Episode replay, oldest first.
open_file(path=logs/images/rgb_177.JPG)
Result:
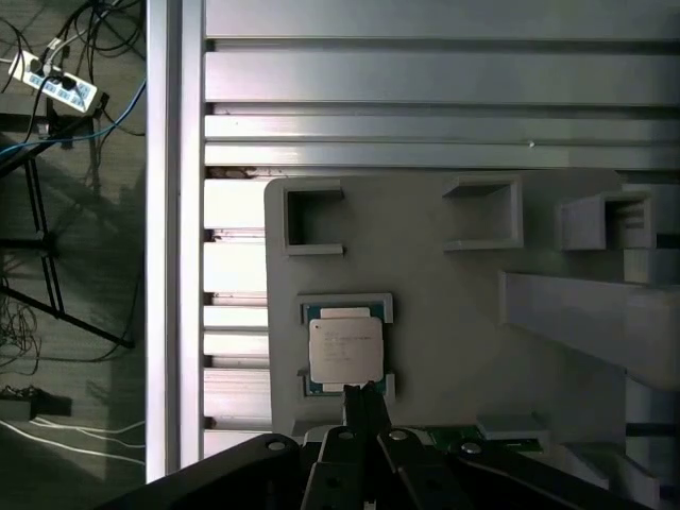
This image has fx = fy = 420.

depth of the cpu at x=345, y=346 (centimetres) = 24.3
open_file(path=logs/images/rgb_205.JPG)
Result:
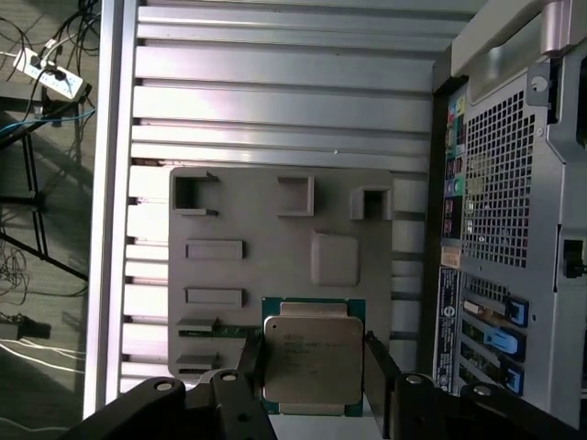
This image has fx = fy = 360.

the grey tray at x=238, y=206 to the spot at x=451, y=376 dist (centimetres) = 26.1
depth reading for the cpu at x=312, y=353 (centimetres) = 15.4
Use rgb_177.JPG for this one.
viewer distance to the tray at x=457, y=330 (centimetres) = 25.6
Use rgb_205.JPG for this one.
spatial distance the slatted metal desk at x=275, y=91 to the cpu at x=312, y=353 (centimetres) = 27.8
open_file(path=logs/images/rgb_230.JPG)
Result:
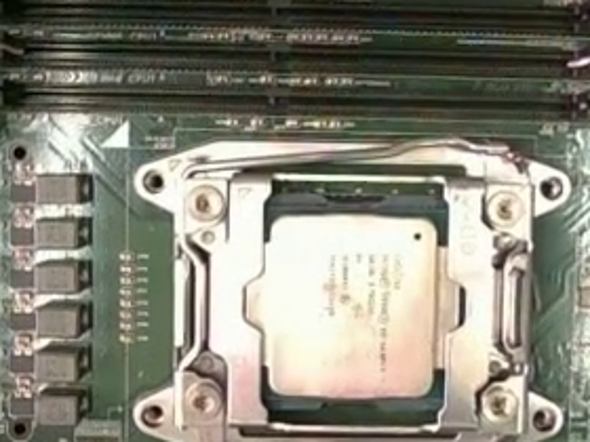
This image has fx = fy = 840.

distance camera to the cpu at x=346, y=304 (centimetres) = 19.5
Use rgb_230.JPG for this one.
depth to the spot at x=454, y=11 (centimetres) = 19.5
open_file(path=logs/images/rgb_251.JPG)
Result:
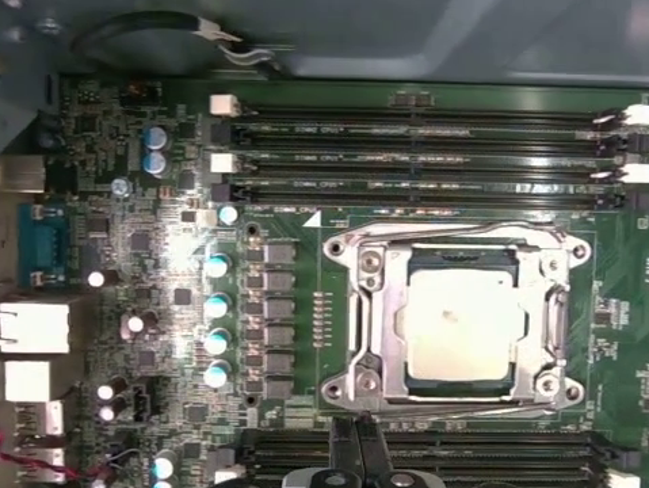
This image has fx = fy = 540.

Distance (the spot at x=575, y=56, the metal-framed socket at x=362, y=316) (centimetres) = 11.6
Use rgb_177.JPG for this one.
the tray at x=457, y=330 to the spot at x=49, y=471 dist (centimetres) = 134.3
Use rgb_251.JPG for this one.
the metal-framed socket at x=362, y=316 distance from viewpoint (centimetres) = 20.6
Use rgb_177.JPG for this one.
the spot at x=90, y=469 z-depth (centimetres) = 113.4
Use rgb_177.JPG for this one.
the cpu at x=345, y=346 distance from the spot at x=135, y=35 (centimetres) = 121.0
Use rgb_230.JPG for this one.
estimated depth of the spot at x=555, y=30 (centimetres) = 19.4
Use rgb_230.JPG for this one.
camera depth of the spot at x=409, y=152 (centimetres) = 19.9
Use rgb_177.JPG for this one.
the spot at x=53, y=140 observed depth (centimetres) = 101.4
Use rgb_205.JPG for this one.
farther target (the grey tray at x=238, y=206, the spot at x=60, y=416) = spot at x=60, y=416
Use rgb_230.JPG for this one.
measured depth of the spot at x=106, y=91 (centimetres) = 19.6
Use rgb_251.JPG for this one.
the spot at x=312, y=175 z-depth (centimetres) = 20.5
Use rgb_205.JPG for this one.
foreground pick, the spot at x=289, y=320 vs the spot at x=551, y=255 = spot at x=289, y=320
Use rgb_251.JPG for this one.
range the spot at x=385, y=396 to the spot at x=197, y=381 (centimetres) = 7.4
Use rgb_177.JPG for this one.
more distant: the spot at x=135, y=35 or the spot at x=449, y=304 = spot at x=135, y=35
